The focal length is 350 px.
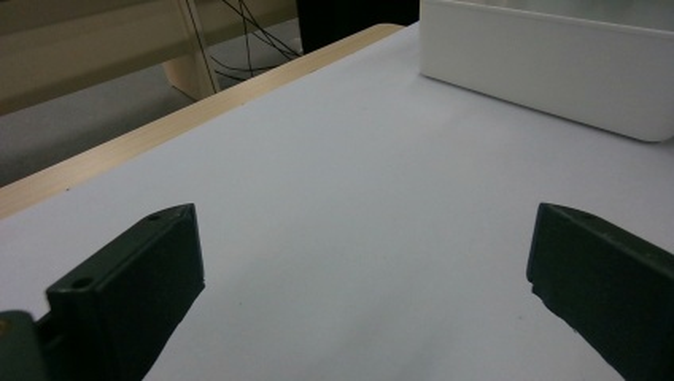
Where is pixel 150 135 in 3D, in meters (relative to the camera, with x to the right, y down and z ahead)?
(-0.223, -0.065, 0.412)

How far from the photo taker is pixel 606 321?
7.3 cm

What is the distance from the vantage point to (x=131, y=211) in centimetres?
28.8

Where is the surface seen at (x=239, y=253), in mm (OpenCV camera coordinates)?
(-69, 46, 249)

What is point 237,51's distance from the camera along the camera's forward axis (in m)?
2.083

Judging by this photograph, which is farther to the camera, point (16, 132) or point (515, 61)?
point (16, 132)

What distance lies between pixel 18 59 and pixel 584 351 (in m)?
1.688

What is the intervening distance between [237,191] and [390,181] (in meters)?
0.133

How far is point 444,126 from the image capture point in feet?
1.175

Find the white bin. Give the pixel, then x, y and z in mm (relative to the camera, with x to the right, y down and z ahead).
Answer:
(549, 72), at (206, -113, 328)

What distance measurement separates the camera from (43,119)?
6.081ft

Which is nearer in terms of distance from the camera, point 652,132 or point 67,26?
point 652,132

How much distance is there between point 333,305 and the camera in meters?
0.214

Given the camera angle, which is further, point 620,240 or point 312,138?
point 312,138

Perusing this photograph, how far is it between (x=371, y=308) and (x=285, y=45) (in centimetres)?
196.9

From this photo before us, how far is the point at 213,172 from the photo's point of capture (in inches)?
12.72

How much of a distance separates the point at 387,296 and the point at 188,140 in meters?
0.270

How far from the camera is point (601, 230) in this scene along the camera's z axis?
75 mm
